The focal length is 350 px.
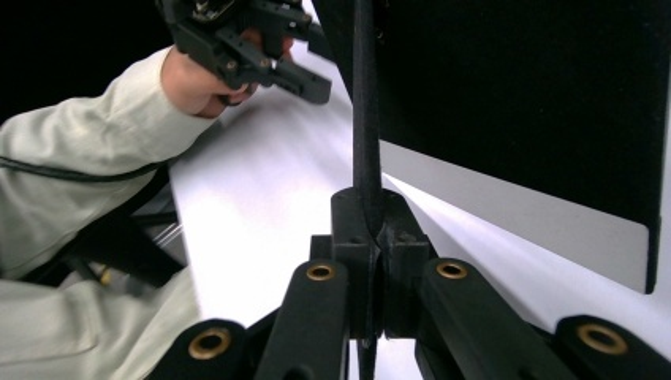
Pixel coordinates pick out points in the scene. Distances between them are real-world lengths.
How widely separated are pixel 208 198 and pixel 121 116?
0.106 metres

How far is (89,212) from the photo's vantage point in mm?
383

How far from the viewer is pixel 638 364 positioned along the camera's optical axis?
0.050 m

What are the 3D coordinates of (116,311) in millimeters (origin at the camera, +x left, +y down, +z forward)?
(218, 121, 341)

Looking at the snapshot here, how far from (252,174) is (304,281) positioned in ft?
0.861

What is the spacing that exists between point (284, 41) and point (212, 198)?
156mm

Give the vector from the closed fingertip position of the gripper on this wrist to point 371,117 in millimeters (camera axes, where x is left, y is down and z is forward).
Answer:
(0, -24, -29)

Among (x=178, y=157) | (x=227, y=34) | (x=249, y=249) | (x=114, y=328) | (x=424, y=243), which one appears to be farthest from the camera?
(x=178, y=157)

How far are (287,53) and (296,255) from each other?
17.5 cm

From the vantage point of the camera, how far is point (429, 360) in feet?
0.230

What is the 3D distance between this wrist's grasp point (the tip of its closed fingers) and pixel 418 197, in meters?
0.120

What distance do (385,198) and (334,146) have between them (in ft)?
0.640

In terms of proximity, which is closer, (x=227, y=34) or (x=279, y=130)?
(x=227, y=34)

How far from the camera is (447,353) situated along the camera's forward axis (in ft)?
0.222

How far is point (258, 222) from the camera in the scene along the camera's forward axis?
0.282 m

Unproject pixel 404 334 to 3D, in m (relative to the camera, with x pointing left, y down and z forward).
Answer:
(-0.016, 0.033, 0.079)

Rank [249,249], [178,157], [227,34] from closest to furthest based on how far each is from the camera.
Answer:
1. [227,34]
2. [249,249]
3. [178,157]

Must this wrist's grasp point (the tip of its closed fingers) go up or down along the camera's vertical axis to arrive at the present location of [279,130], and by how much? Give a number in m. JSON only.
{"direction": "up", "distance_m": 0.063}

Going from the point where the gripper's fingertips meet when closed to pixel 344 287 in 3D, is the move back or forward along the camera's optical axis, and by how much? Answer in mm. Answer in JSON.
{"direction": "back", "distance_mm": 49}

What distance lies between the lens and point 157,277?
21.46 inches

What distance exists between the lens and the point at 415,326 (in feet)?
0.255

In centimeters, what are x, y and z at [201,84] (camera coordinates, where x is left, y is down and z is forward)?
(10.5, -8.3, 27.1)

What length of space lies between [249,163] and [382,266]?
0.268 m

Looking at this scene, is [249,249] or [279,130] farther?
[279,130]

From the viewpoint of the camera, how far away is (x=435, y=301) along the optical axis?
0.064m

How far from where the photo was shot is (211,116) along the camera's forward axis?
33.3 cm
